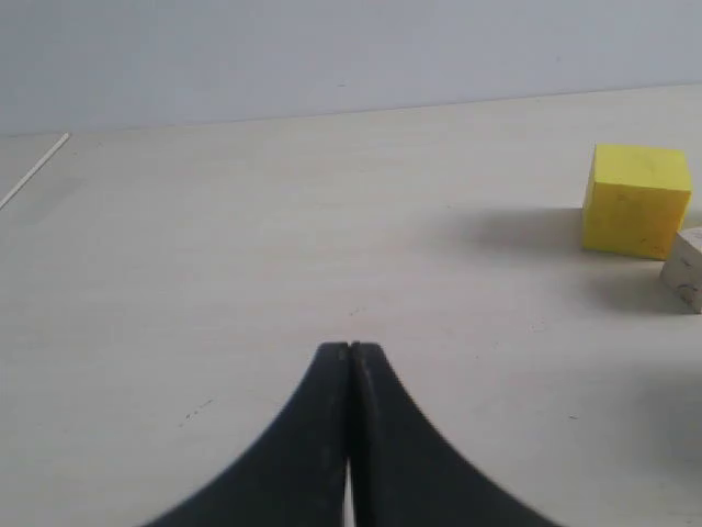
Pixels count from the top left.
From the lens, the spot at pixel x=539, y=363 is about 0.329m away.
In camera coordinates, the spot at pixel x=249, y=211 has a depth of 0.498m.
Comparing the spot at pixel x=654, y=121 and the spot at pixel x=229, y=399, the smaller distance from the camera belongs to the spot at pixel x=229, y=399.
